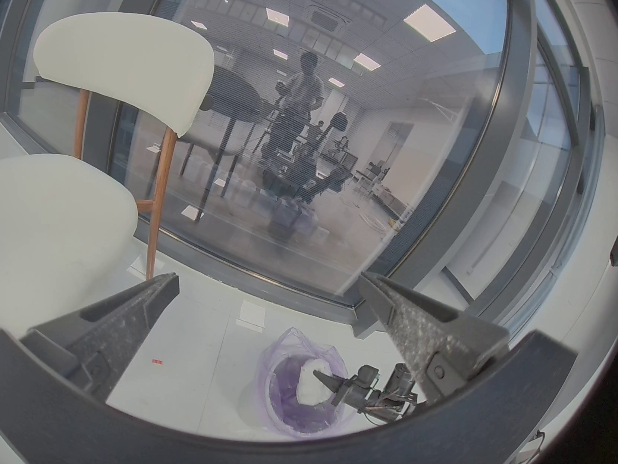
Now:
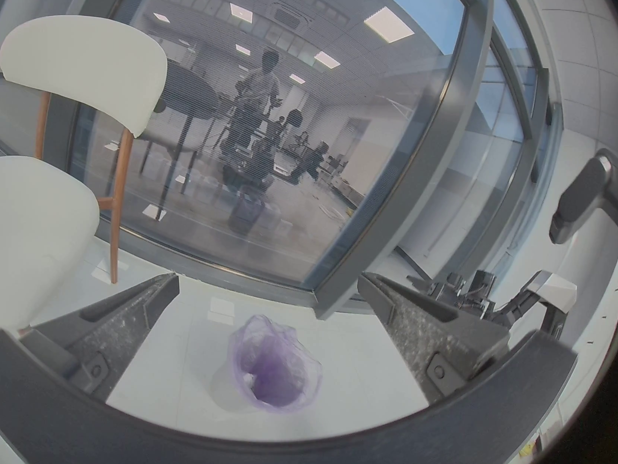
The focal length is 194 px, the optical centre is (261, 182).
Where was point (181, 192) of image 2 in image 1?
[221, 196]
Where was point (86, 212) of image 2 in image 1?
[123, 214]
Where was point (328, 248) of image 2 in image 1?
[368, 260]
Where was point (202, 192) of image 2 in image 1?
[240, 196]
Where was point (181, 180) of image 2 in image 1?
[220, 183]
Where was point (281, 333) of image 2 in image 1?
[314, 350]
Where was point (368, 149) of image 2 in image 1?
[413, 155]
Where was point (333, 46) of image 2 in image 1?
[372, 48]
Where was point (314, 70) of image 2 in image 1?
[353, 73]
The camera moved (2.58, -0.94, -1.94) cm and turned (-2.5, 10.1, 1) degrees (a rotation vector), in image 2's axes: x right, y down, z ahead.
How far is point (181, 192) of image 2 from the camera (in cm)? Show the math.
In image 1: (221, 196)
Lens distortion: small
With the camera's turn undone = (221, 196) rotated by (2.5, -10.1, -1) degrees = (184, 189)
Parallax in x = 184 − 181 = 3 px, too small to triangulate
Estimated depth ≈ 76.1 cm
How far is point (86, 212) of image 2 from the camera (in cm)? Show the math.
In image 1: (123, 214)
Lens distortion: too large to triangulate
Estimated depth ≈ 31.2 cm
